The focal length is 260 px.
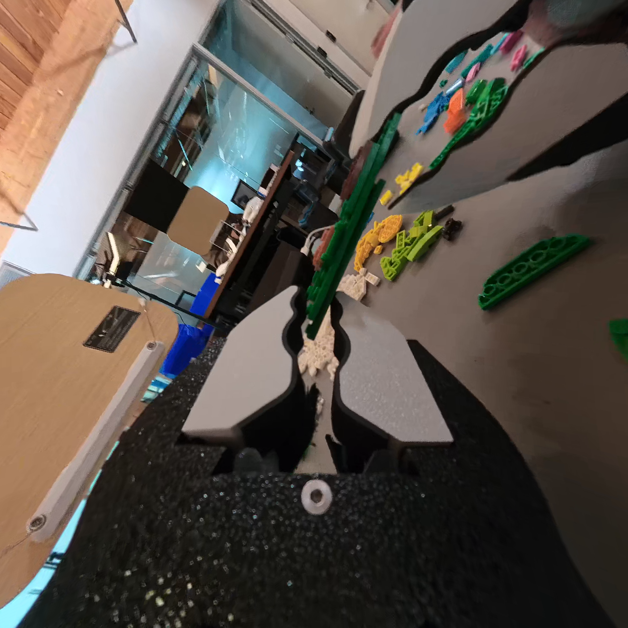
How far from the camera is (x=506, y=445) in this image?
0.062 m

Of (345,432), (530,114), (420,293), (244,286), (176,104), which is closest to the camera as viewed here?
(345,432)

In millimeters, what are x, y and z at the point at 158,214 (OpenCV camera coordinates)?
(-819, -523, 1384)

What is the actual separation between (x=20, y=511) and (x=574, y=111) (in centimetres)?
48.0

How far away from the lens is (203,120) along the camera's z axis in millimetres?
3408

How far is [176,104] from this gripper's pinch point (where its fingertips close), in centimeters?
439.4

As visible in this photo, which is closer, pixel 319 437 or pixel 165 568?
pixel 165 568

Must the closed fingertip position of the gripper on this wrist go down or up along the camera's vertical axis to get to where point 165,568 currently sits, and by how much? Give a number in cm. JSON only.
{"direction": "down", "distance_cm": 4.9}

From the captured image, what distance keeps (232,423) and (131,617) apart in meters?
0.033

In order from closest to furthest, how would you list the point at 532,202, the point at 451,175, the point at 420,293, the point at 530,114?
1. the point at 530,114
2. the point at 451,175
3. the point at 532,202
4. the point at 420,293

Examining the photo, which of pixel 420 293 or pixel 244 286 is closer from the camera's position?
pixel 420 293

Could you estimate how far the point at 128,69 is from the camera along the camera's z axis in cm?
296.9

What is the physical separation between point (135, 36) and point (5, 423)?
449.0 cm

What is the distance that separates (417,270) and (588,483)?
6.02 inches

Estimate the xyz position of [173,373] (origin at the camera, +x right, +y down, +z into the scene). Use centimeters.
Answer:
(-89.6, 37.6, 167.7)

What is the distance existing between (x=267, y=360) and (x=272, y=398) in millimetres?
16

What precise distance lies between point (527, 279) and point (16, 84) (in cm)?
448.8

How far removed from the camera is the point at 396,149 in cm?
38.7

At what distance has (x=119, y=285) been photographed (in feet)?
4.738

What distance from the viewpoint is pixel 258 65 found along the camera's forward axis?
3.983 meters

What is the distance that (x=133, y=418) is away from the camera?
2.435 m

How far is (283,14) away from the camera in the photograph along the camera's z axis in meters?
3.333

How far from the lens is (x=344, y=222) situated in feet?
0.353

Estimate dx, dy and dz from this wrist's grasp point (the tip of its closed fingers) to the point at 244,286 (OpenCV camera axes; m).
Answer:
(-0.474, -0.179, 1.659)

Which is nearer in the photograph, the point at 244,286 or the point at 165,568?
the point at 165,568

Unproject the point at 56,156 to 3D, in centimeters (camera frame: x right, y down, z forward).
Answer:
(-283.3, -173.8, 290.1)

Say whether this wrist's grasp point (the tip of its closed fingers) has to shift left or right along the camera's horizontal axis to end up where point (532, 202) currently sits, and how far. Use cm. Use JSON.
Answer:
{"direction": "right", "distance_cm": 12.1}
